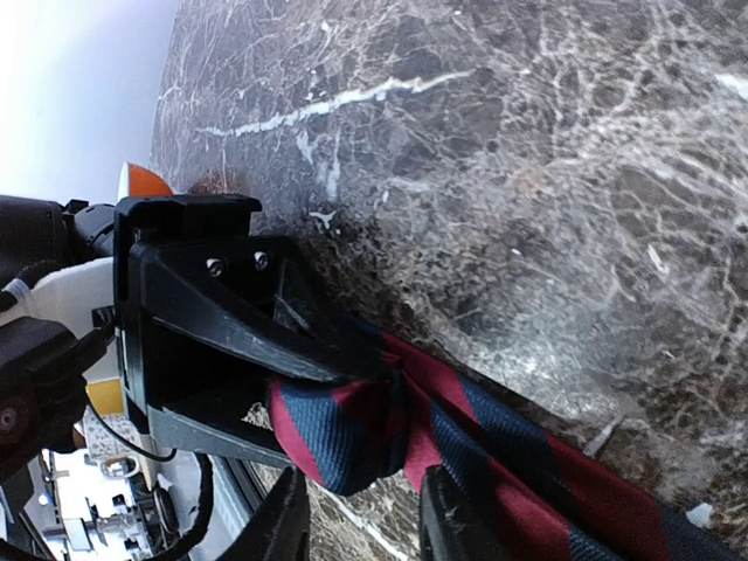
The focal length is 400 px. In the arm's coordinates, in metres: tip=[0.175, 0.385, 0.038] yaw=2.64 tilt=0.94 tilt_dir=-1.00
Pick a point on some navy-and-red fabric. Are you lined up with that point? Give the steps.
Navy-and-red fabric: at (552, 503)
Going straight down, the gripper lands at: (426, 456)
Error right in the image ≈ 0.040 m
Error up in the image ≈ -0.002 m
Image right, in the arm's axes = (cos(yaw), sin(yaw)) = (cos(2.64), sin(2.64)) = (-0.877, 0.481)
Image up, in the arm's axes = (-sin(yaw), cos(yaw)) = (-0.481, -0.877)
Move = error right · image right + error up · image up = 0.040 · (-0.877, 0.481) + (-0.002) · (-0.481, -0.877) = (-0.034, 0.021) m
Target = tip + move = (0.175, 0.385) + (-0.034, 0.021) = (0.141, 0.406) m
Length of the move = √((-0.034)² + 0.021²) = 0.040 m
Lined up (within 0.02 m)? 0.040 ≥ 0.02, so no
